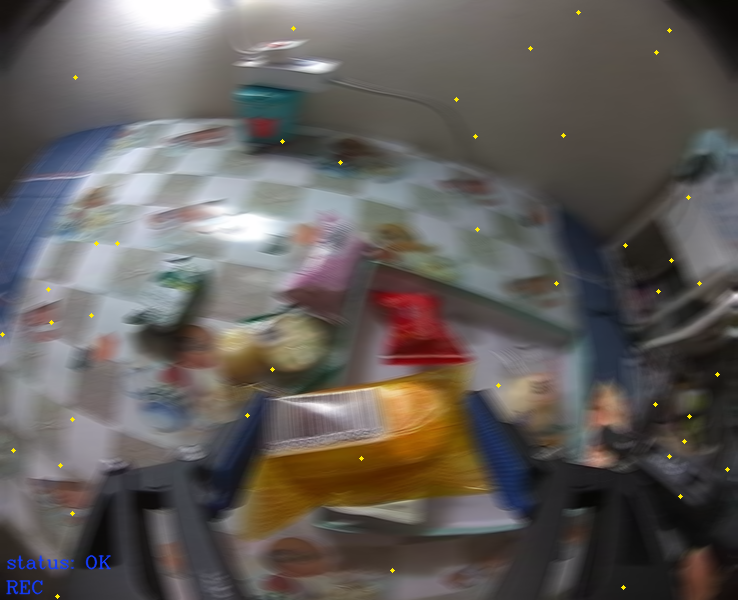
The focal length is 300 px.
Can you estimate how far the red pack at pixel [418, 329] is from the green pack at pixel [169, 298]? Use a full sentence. A straight line from the green pack at pixel [169, 298] to the red pack at pixel [418, 329] would be 21.3 centimetres long.
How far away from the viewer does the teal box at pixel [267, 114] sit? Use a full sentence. The estimated depth of the teal box at pixel [267, 114] from the camera is 31.0 centimetres.
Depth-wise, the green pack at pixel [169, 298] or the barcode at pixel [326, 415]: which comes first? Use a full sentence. Of the green pack at pixel [169, 298] and the barcode at pixel [326, 415], the camera is closer to the barcode.
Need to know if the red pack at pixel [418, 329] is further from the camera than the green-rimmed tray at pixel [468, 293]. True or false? false
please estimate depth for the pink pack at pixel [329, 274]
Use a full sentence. The pink pack at pixel [329, 274] sits 24.4 centimetres from the camera.
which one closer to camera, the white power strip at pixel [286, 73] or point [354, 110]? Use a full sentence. Checking the white power strip at pixel [286, 73] against point [354, 110], the one with less depth is the white power strip at pixel [286, 73].
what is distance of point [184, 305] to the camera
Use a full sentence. The distance from the camera to point [184, 305] is 21.7 centimetres.
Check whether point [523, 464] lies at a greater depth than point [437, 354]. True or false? false
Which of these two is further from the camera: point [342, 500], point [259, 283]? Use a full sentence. Depth comparison of point [342, 500] and point [259, 283]: the farther is point [259, 283].
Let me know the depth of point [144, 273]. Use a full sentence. Measured from the camera, point [144, 273] is 23.6 centimetres away.
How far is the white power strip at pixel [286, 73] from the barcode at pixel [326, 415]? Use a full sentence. The estimated distance from the barcode at pixel [326, 415] to the white power strip at pixel [286, 73] is 36.9 centimetres.
